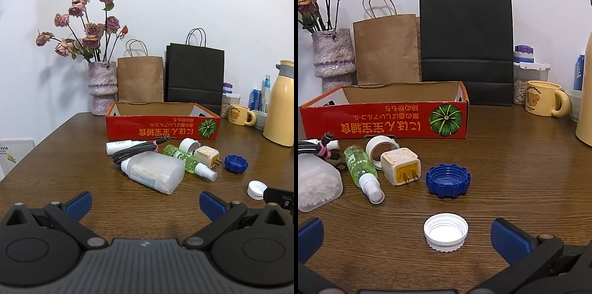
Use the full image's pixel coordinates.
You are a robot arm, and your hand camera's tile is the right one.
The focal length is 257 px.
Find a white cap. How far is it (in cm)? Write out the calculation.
Pixel: (445, 232)
Endpoints: (423, 233), (467, 233)
Span in the image = 467 - 423 = 44 px
Physical span ≈ 4.1 cm
Distance = focal length · physical span / span in the image = 257 · 4.1 / 44 = 23.9 cm
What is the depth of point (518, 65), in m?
0.619
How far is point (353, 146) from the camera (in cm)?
38.0
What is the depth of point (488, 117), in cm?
57.8
